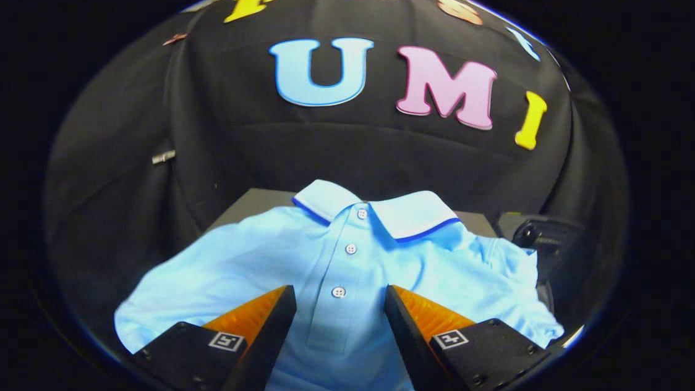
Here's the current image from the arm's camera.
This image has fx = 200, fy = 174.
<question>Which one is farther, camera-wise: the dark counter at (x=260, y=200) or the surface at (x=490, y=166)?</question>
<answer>surface at (x=490, y=166)</answer>
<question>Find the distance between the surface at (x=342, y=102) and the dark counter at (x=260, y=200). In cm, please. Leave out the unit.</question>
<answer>45.1</answer>
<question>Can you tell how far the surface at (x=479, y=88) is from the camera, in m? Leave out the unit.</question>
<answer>0.489</answer>
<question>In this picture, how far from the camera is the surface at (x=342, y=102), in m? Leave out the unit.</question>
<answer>0.564</answer>
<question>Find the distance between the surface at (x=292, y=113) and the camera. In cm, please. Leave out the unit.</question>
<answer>57.4</answer>
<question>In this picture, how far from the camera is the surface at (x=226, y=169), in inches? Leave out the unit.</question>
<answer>26.3</answer>
